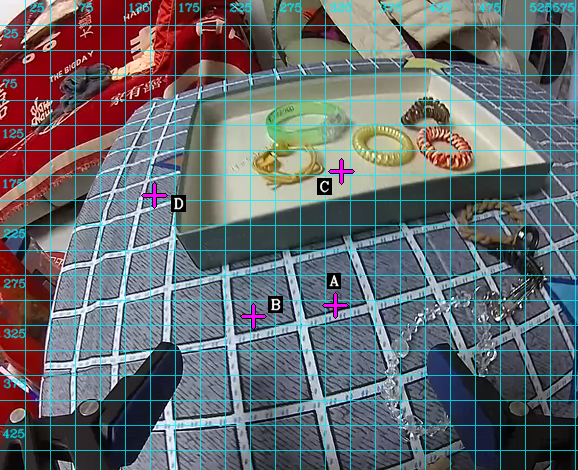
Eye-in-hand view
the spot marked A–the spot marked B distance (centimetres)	4.5
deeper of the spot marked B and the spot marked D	spot marked D
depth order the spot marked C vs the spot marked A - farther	spot marked C
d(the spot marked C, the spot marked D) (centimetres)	16.3
